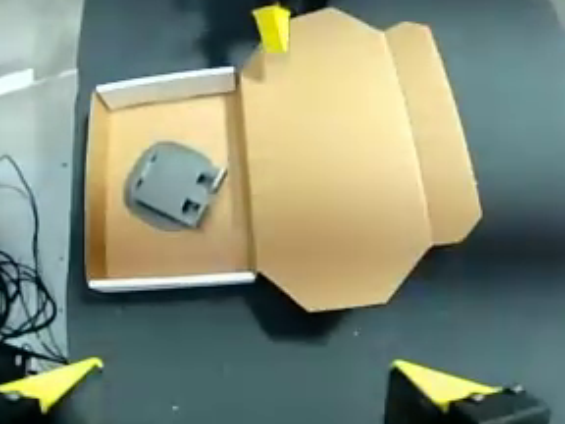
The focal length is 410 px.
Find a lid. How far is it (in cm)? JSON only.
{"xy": [359, 159], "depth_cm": 33.5}
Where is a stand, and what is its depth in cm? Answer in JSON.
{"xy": [175, 185], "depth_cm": 37.3}
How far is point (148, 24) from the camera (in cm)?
45.2
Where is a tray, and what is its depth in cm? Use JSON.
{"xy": [104, 201], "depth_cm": 38.8}
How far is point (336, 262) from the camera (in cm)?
31.7
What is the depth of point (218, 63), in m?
0.430
